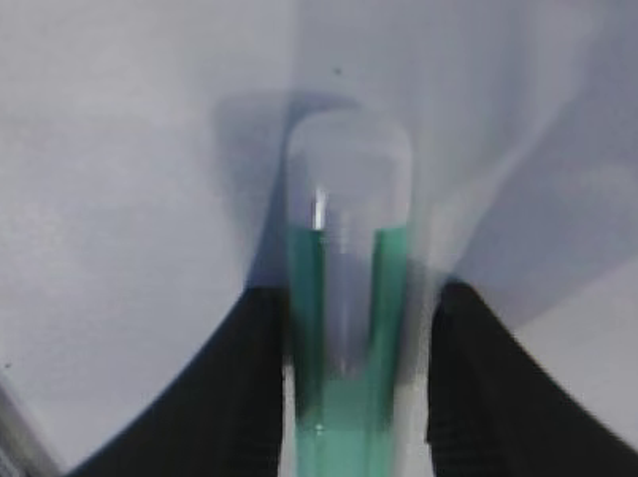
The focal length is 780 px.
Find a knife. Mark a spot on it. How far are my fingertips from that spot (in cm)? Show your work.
Where the fingertips would meet: at (350, 310), depth ≈ 12.1 cm
Knife: at (353, 274), depth ≈ 9.9 cm
Ahead = object depth - fingertip depth = 9.9 - 12.1 = -2.2 cm
Right of the fingertips ≈ 0.1 cm
Down from the fingertips ≈ -0.9 cm
Distance = sqrt(ahead^2 + right^2 + down^2) = sqrt((-2.2)^2 + 0.1^2 + (-0.9)^2) = 2.4 cm
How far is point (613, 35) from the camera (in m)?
0.09
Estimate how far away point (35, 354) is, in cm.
12.4
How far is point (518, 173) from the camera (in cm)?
10.5
